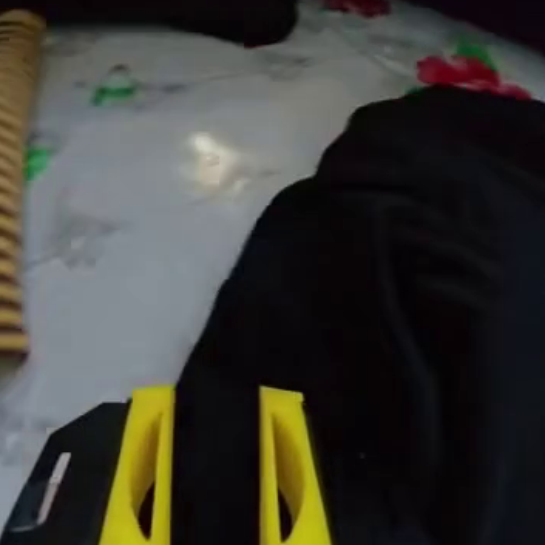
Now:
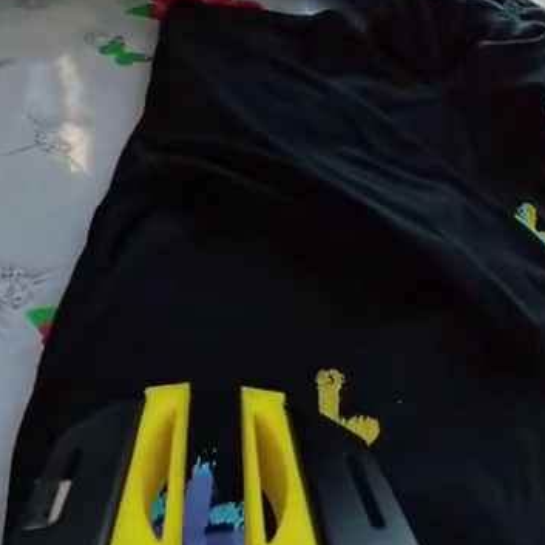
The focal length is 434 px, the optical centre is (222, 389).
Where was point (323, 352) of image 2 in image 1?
out of view
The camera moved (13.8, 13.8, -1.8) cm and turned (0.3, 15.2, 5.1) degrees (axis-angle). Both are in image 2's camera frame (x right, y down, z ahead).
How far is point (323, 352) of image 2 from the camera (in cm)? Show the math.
In image 1: out of view, so can't triangulate
Depth by eye ≈ 26.7 cm
